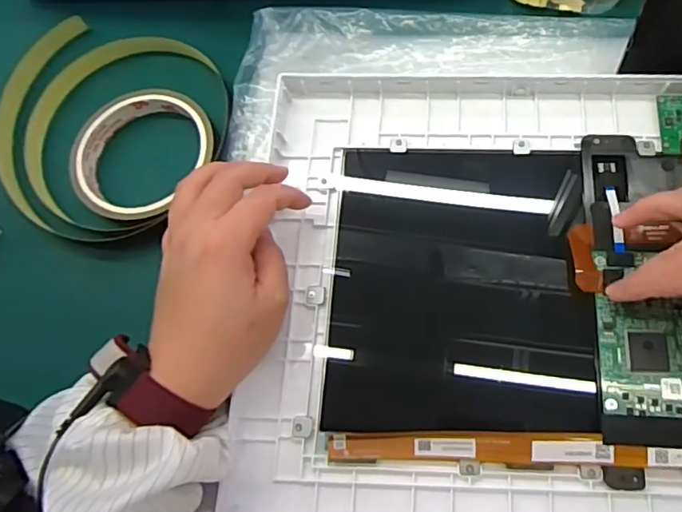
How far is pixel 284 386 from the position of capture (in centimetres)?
31.2

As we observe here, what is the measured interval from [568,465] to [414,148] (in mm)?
196

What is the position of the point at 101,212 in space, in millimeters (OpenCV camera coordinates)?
(-142, -28, 369)

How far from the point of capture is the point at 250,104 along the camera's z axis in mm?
369

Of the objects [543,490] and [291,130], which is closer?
[543,490]

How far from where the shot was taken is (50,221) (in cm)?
38.0

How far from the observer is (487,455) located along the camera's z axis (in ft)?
0.900

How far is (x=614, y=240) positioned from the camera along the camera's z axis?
0.289 m

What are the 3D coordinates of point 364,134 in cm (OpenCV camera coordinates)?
(1.7, -7.6, 34.6)

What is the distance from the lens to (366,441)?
285 mm

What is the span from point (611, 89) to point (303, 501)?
29.1 centimetres

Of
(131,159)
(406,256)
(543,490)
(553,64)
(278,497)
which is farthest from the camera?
(406,256)

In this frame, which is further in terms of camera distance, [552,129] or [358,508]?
[552,129]

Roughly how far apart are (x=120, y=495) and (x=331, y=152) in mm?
206

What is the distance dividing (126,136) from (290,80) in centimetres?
12.7

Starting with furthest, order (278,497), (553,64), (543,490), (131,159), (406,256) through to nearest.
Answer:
(406,256)
(131,159)
(553,64)
(278,497)
(543,490)

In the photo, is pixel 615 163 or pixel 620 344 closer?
pixel 620 344

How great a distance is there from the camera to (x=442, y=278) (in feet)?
3.698

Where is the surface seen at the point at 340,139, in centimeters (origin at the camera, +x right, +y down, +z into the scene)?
(0.2, -7.3, 34.8)

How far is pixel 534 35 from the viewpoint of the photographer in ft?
1.122

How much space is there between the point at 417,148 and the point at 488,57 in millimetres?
80

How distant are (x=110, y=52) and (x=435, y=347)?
0.926 meters

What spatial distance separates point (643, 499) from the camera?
0.846 feet
